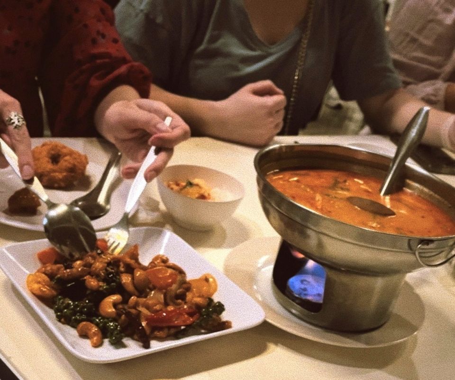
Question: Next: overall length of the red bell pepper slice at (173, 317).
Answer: My estimate is 5.1 centimetres.

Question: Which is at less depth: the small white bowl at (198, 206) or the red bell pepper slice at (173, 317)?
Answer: That's the red bell pepper slice.

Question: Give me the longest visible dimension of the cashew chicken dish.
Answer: I'd guess 20.5 centimetres.

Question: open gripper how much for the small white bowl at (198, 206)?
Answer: 9.8 centimetres

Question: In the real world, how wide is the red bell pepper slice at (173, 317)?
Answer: Probably around 1.6 centimetres.

